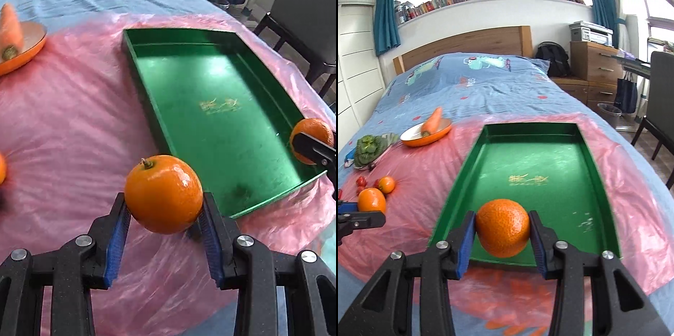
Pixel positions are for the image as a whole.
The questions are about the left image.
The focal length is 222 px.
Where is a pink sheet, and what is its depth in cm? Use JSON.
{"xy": [46, 130], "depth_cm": 21.4}
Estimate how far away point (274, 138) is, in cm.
28.4
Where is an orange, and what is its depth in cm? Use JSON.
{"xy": [163, 198], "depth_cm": 9.8}
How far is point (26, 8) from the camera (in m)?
0.362
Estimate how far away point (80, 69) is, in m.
0.272
